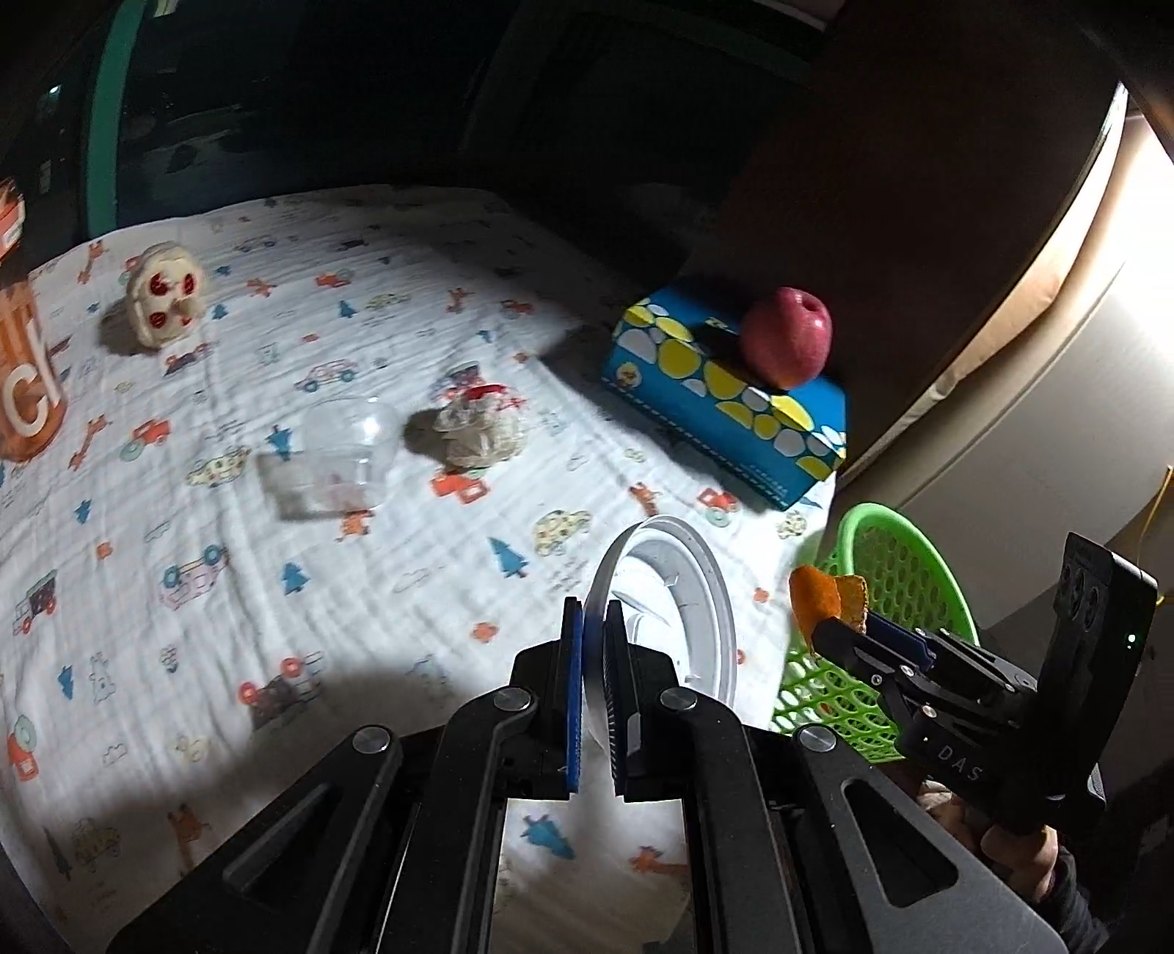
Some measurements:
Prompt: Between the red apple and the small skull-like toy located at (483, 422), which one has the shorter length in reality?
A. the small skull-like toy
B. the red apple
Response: A

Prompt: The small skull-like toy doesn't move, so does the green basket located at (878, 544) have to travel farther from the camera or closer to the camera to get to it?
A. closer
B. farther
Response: A

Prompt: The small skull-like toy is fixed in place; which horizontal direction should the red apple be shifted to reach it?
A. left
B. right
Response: A

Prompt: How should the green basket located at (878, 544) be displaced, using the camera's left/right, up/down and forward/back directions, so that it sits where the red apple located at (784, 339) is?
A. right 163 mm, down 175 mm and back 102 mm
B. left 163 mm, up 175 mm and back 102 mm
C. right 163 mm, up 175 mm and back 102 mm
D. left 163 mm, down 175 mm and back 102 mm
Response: B

